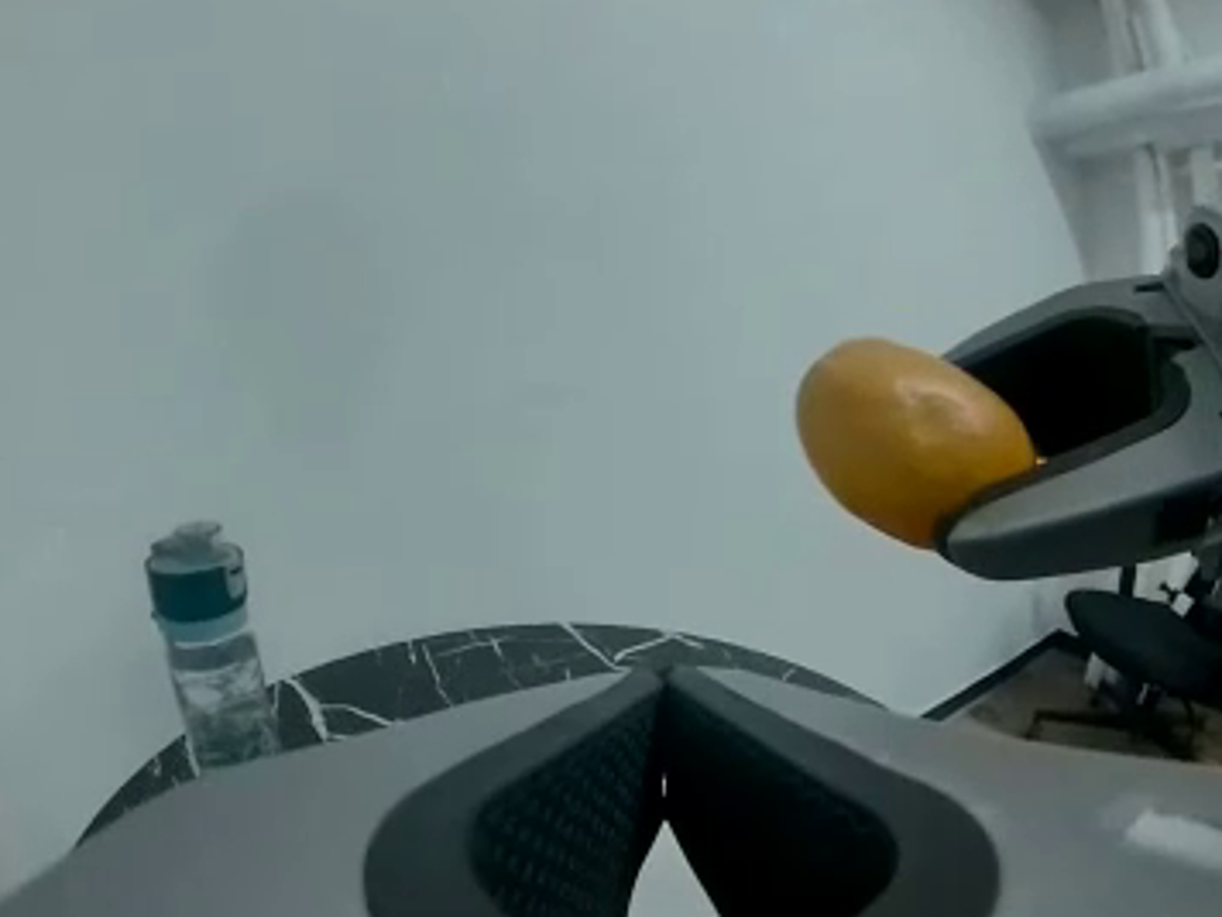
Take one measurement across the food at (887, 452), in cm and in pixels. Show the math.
Real span ≈ 5.6 cm
Edges: (838, 502), (964, 376)
Span in the image = √((964 - 838)² + (502 - 376)²) = 178 px
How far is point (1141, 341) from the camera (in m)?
0.15
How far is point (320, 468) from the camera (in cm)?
60.5
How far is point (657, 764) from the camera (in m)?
0.10
